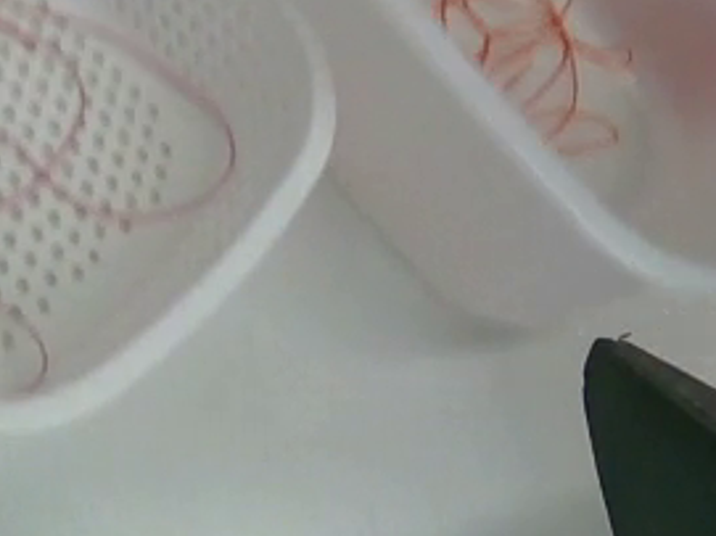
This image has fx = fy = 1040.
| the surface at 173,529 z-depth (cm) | 43 |
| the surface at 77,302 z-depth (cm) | 44 |
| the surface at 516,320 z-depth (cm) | 51 |
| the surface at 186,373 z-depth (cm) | 45 |
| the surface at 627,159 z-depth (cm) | 61 |
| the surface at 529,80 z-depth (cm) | 60 |
